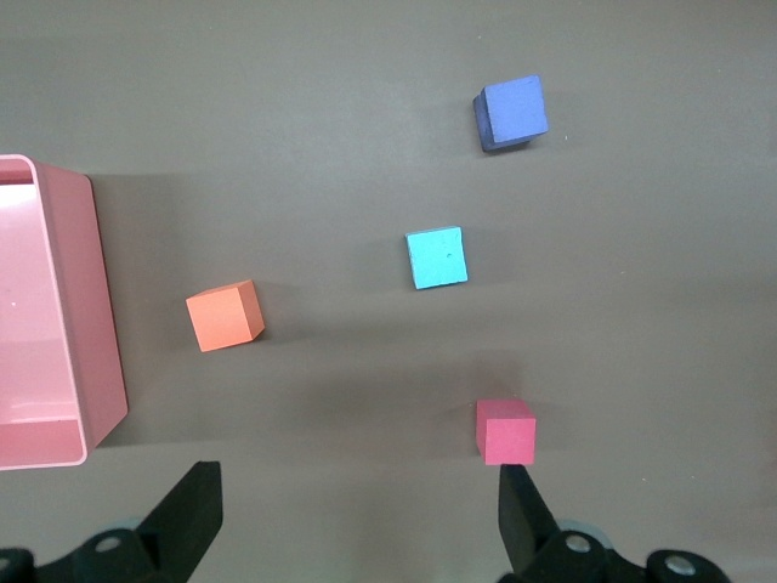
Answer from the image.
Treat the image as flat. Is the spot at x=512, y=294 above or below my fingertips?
above
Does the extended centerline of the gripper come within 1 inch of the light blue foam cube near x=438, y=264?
no
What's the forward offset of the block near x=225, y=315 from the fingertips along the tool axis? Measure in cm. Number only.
35.8
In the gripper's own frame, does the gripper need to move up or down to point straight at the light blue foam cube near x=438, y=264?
up
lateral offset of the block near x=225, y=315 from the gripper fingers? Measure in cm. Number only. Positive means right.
-17.5
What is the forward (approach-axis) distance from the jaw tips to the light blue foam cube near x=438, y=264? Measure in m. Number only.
0.356
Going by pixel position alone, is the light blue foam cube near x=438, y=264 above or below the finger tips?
above
